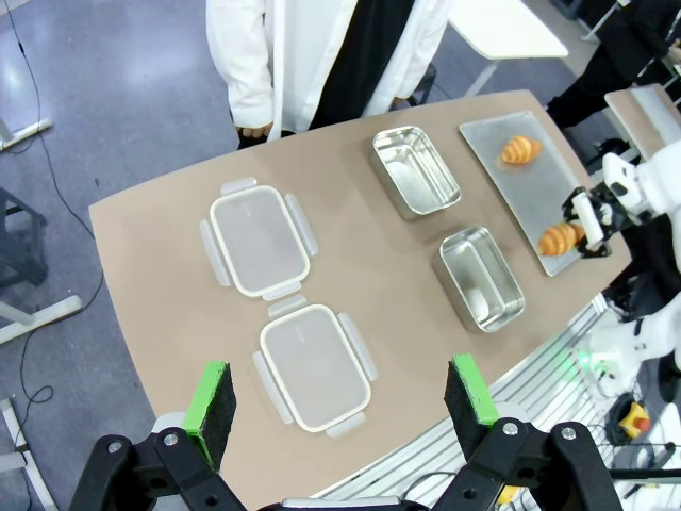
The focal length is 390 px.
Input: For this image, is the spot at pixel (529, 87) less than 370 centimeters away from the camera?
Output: Yep
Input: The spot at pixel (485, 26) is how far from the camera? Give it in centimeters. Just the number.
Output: 109.0
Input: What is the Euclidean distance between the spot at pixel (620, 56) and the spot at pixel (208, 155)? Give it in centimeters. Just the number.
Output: 214.9
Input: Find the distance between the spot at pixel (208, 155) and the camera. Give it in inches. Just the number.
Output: 64.2
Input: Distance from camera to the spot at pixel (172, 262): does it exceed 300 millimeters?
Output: Yep
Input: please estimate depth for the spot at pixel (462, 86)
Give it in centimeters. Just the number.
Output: 224.4
